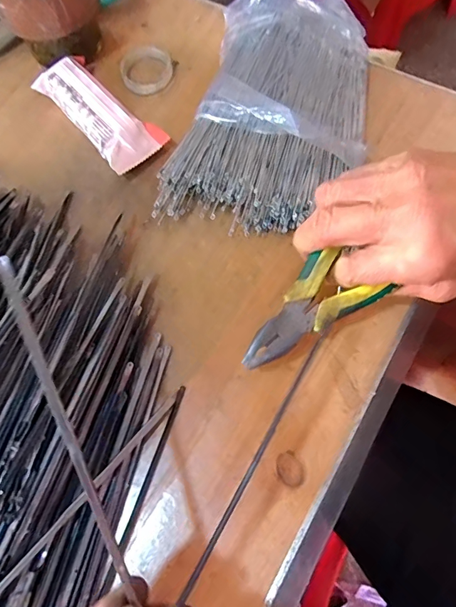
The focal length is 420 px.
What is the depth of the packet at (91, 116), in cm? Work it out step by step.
Edges: (52, 65), (147, 159)
Real span ≈ 11.2 cm
Apparent span = √((147 - 52)² + (159 - 65)²) = 134 px
Distance from the camera = focal length × real span / apparent span = 420 × 11.2 / 134 = 35.1 cm
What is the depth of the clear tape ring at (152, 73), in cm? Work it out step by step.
Edges: (119, 70), (174, 70)
Real span ≈ 5.0 cm
Apparent span = 174 - 119 = 55 px
Distance from the camera = focal length × real span / apparent span = 420 × 5.0 / 55 = 38.2 cm
